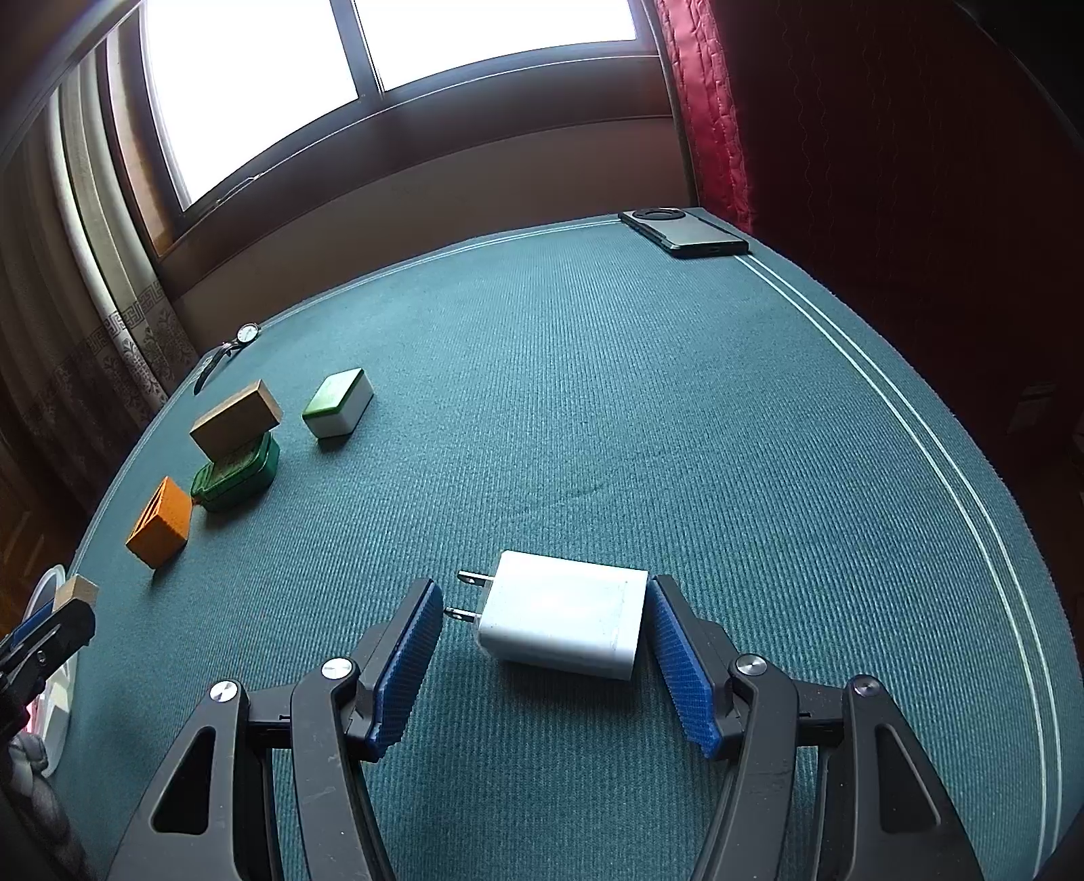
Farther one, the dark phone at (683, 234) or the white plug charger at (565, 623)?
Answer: the dark phone
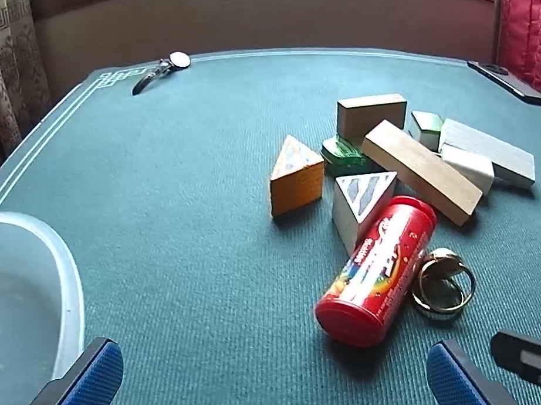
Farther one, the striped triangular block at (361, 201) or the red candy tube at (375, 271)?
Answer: the striped triangular block
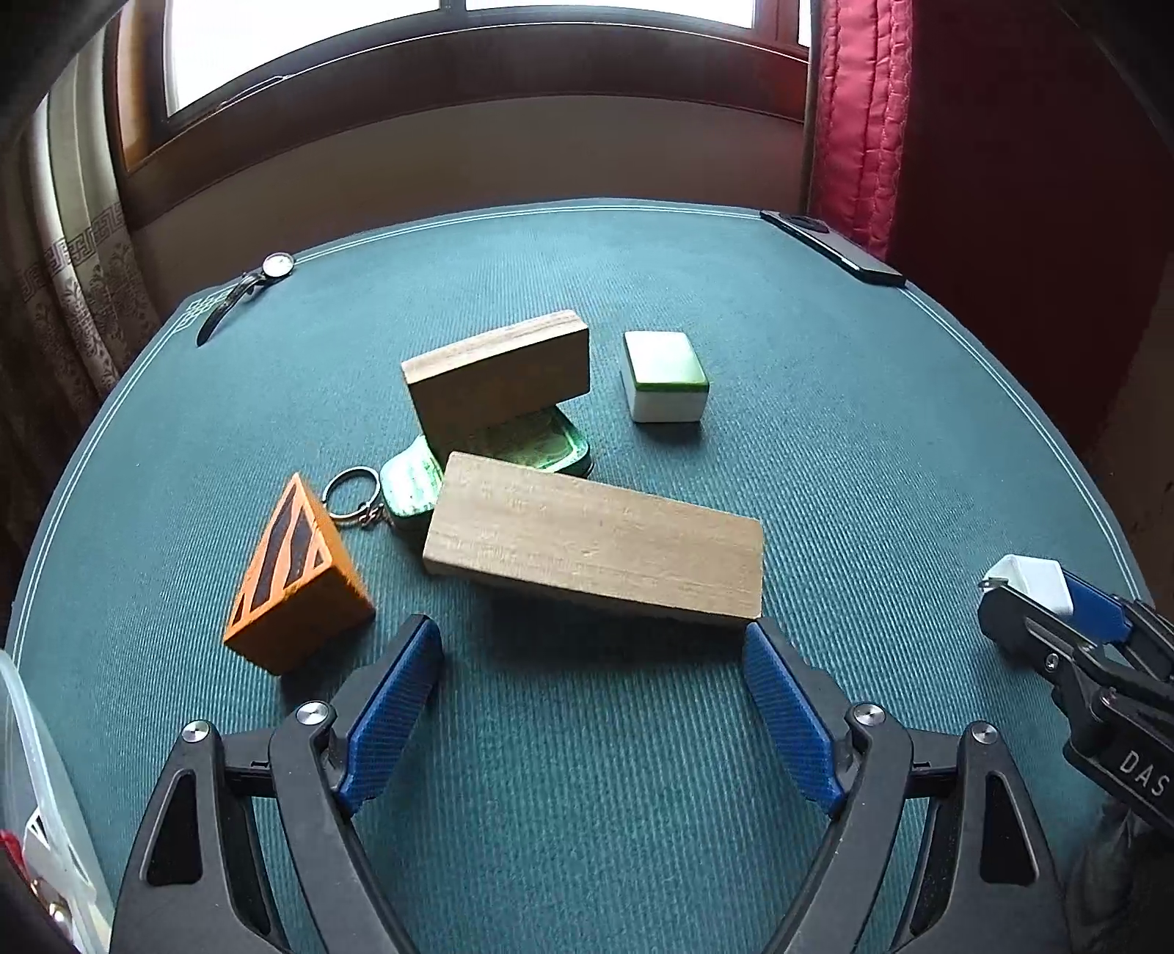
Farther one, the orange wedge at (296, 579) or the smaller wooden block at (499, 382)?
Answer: the smaller wooden block
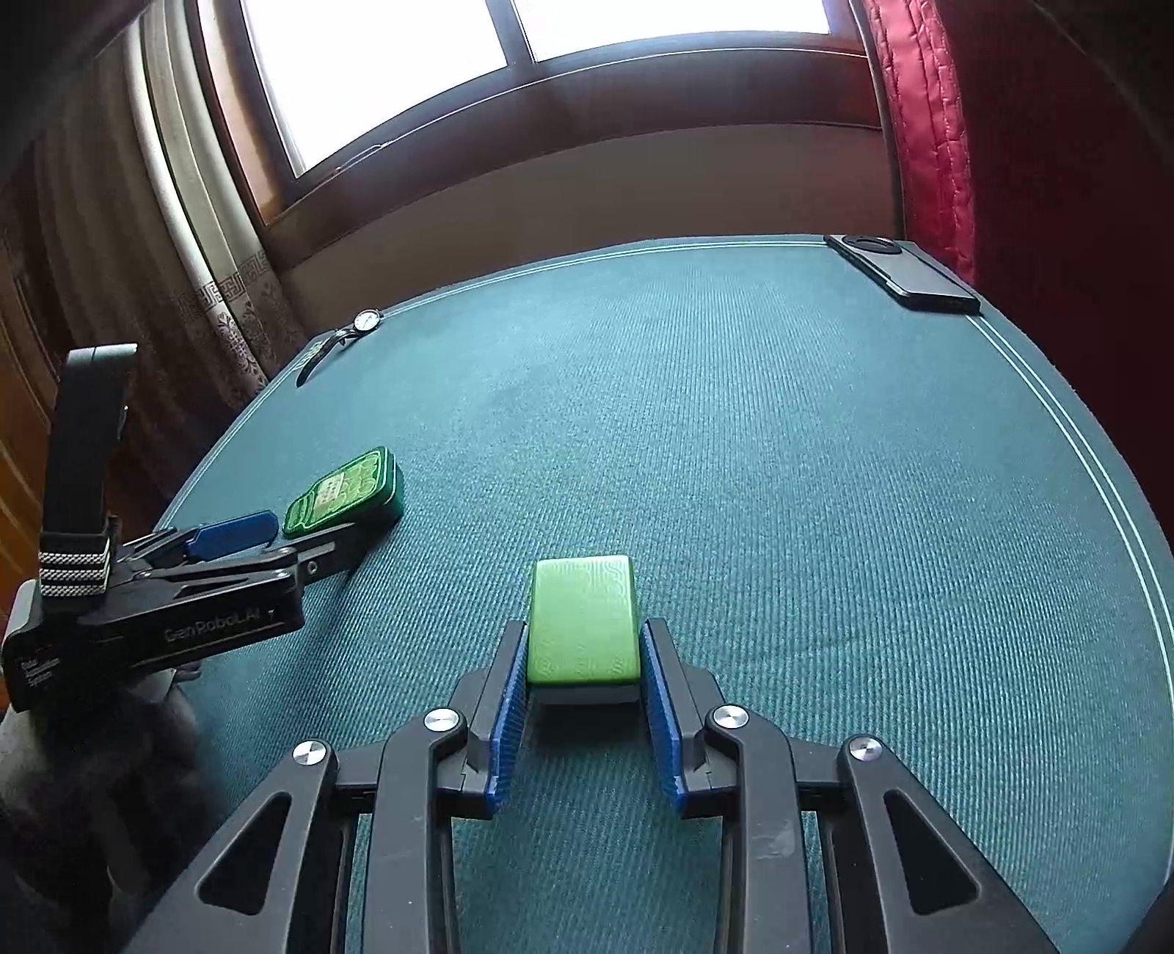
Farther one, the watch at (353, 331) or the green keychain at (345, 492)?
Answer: the watch
